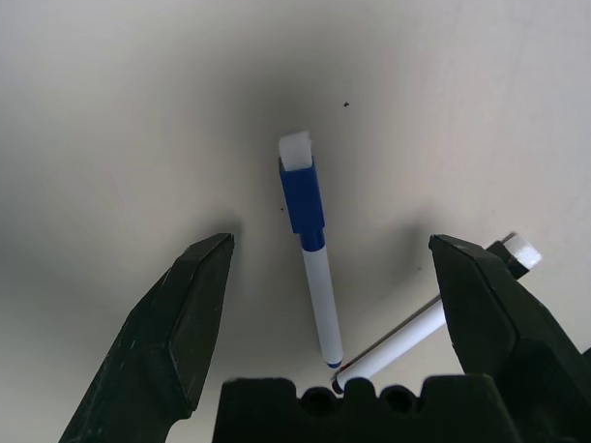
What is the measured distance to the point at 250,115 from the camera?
0.114 meters

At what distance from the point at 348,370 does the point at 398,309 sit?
4.2cm

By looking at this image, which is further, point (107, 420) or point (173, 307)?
point (173, 307)

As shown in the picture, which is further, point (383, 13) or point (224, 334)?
point (224, 334)

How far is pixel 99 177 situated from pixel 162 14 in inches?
2.12

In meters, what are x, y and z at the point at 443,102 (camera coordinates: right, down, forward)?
(0.045, -0.036, 0.116)

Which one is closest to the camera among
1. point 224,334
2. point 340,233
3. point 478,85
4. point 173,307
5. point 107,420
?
point 107,420

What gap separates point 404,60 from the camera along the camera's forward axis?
0.356 ft

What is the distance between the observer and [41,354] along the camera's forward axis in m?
0.163

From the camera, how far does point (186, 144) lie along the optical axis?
11.7cm

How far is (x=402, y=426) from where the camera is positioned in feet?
0.186

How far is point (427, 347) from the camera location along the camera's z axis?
0.589 ft

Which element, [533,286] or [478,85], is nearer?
[478,85]

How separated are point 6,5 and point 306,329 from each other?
14.6 centimetres

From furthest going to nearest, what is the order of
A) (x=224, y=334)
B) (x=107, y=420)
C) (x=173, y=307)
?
1. (x=224, y=334)
2. (x=173, y=307)
3. (x=107, y=420)

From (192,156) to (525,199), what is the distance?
11.8 centimetres

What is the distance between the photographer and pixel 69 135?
0.369 feet

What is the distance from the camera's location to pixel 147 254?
0.454ft

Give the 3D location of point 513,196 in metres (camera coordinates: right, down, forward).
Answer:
(0.078, -0.009, 0.137)

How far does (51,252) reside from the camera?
0.135 metres

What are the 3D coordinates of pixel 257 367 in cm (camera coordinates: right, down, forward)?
(-1.7, 6.8, 17.9)

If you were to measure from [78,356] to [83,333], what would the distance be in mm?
16

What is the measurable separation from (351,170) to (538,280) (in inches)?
3.91
